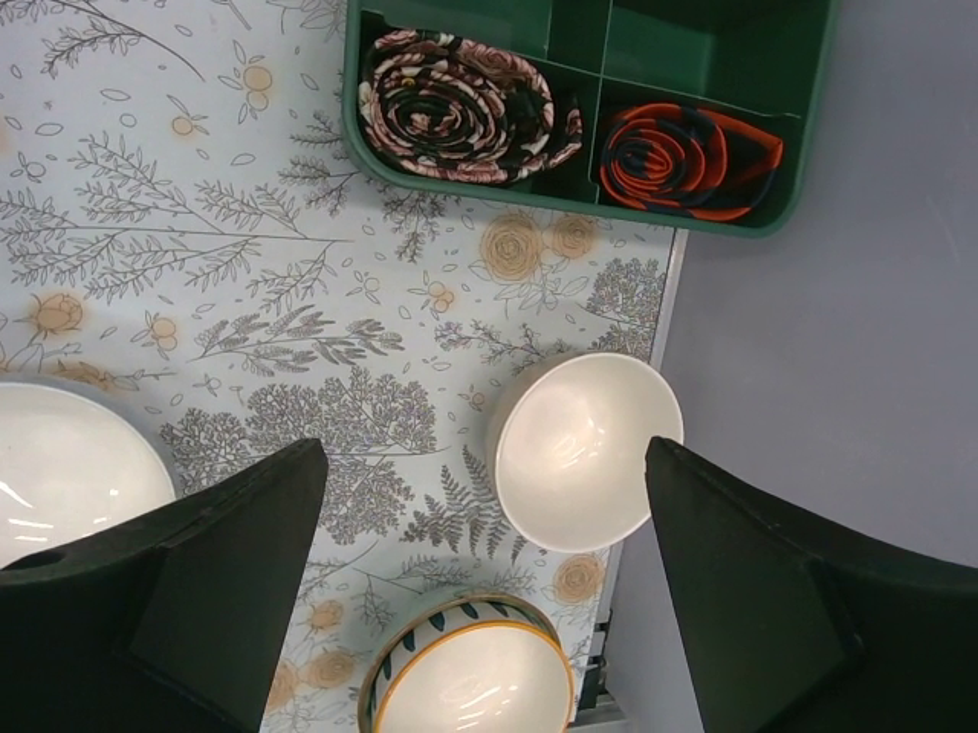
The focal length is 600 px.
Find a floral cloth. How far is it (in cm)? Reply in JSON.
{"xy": [456, 107], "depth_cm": 28.5}
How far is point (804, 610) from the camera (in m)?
0.073
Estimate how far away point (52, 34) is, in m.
0.257
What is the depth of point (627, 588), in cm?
46.8
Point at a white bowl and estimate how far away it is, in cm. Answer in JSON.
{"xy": [575, 423], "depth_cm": 39.0}
